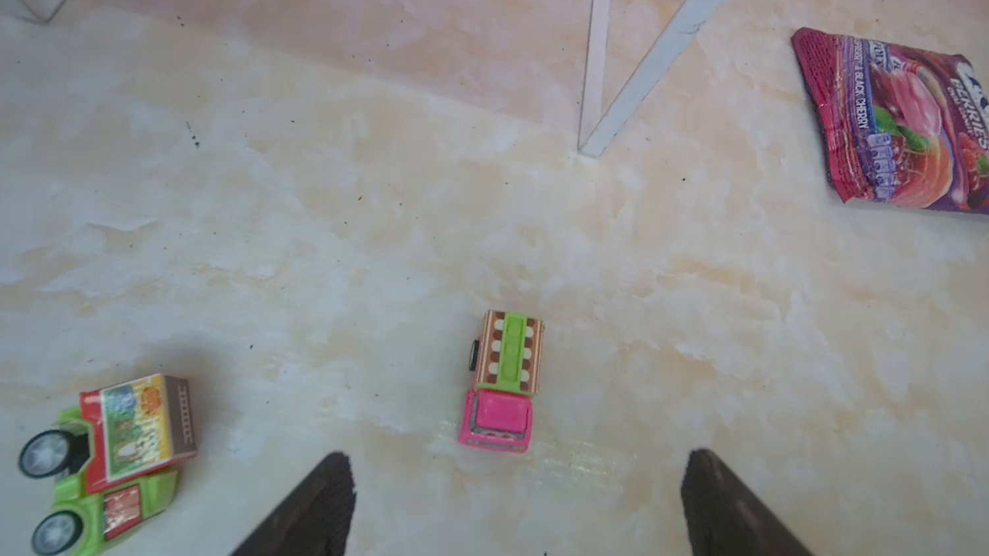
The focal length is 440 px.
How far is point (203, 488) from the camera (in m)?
0.17
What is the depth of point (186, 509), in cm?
16.5
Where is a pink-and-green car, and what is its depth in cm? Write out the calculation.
Position in the image: (109, 453)
Edge pixels: (71, 408), (146, 518)
Size in pixels = sqrt((146 - 71)^2 + (518 - 408)^2) = 133 px
Real size ≈ 4.3 cm
Distance from the camera = focal length * real size / size in pixels = 440 * 4.3 / 133 = 14.2 cm
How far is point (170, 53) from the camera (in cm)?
22.4
